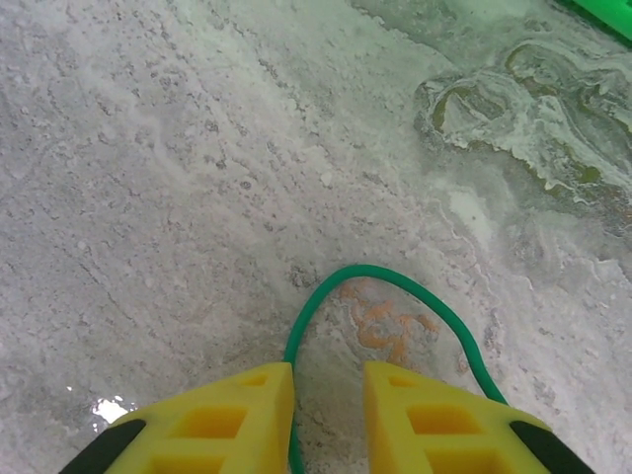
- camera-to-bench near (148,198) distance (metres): 0.10
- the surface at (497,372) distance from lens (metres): 0.10
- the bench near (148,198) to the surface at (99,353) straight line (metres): 0.04
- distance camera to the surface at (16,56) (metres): 0.10
